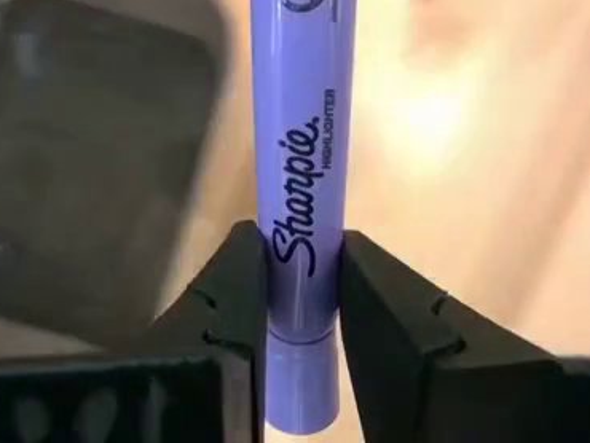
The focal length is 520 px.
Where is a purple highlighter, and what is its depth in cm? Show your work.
Pixel: (298, 109)
Endpoints: (255, 152), (346, 152)
Size in the image = 346 - 255 = 91 px
Physical size ≈ 1.6 cm
Depth = focal length × physical size / size in the image = 520 × 1.6 / 91 = 9.1 cm
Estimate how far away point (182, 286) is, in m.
0.279
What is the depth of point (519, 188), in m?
0.275
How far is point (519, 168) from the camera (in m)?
0.274
